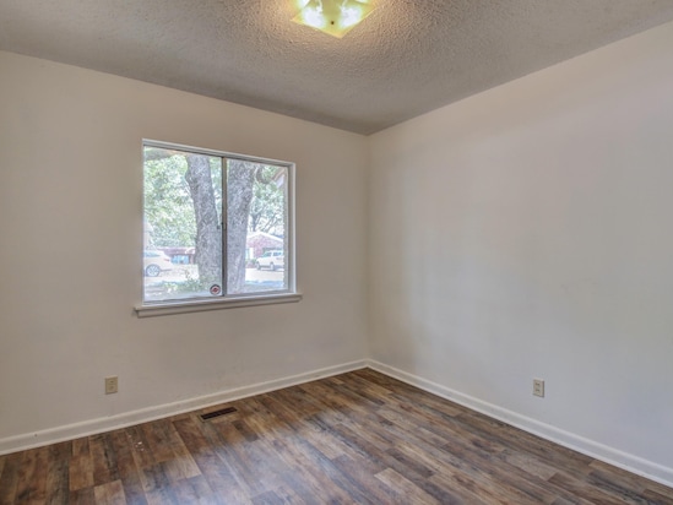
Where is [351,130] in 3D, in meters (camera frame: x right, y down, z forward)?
(0.14, -1.21, 3.71)

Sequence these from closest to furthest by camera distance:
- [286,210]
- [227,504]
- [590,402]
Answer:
[227,504]
[590,402]
[286,210]

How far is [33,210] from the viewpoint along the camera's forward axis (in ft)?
7.47

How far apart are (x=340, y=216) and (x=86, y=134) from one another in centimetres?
211

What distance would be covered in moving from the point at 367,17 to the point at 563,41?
1145 millimetres

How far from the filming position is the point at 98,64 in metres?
2.38

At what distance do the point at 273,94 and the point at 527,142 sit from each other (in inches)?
73.3

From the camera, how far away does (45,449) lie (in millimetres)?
2247

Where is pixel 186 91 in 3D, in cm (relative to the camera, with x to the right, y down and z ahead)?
(-111, -120, 279)

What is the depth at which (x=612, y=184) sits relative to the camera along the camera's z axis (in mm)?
2154

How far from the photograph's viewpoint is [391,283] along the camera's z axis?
363 cm

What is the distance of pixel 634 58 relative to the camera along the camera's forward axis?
2081 millimetres

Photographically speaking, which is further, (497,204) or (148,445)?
(497,204)

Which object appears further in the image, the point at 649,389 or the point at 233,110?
the point at 233,110

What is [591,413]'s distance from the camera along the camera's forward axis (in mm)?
2246

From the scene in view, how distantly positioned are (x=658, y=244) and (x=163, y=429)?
3160 millimetres

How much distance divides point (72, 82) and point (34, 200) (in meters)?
0.79

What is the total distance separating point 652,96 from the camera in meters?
2.02

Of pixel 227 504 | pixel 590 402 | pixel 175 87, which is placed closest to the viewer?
pixel 227 504

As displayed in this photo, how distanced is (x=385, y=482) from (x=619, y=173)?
2129 mm

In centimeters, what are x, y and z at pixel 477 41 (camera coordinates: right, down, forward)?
(80, -119, 213)

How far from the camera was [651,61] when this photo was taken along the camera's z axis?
202 cm
